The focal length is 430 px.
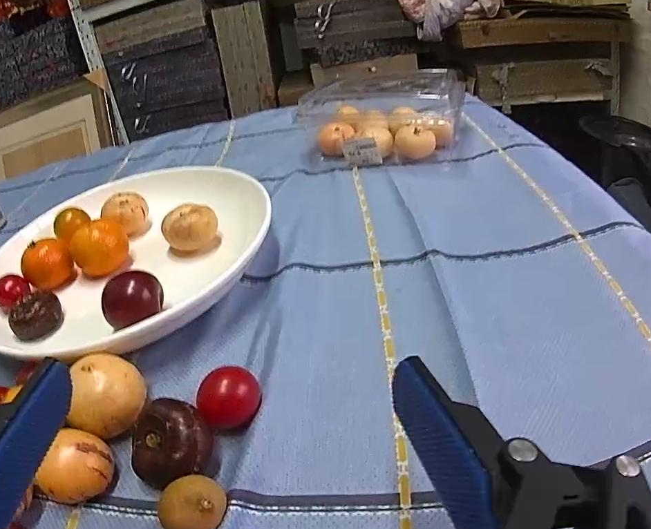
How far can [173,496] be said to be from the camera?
142 mm

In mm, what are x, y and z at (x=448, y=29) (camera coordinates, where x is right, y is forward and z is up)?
(411, 1114, 693)

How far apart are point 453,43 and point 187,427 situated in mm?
1298

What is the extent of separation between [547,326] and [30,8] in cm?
192.5

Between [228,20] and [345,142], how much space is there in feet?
3.419

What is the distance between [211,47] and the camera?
3.974 feet

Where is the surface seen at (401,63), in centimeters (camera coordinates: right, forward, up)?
(26.9, 123.7, 62.6)

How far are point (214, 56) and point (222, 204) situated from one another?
1099 mm

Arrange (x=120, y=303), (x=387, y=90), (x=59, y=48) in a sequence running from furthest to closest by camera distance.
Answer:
(x=59, y=48), (x=387, y=90), (x=120, y=303)

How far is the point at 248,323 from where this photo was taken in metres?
0.256

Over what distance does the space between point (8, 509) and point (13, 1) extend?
6.253ft

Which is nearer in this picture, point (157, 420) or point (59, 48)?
point (157, 420)

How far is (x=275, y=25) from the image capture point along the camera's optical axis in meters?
1.286

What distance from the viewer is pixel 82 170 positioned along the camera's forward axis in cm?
55.9

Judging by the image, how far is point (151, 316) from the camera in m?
0.230

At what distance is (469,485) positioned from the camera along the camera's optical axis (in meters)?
0.074

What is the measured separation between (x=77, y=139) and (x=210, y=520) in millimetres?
1421

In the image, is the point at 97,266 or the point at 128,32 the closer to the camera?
the point at 97,266

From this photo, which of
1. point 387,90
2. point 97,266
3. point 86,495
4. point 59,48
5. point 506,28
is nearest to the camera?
point 86,495

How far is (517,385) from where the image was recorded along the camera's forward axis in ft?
0.635

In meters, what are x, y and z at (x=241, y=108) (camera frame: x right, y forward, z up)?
(-0.268, 1.338, 0.526)

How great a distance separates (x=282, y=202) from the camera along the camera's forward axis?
38.1cm

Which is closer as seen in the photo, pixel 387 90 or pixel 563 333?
pixel 563 333
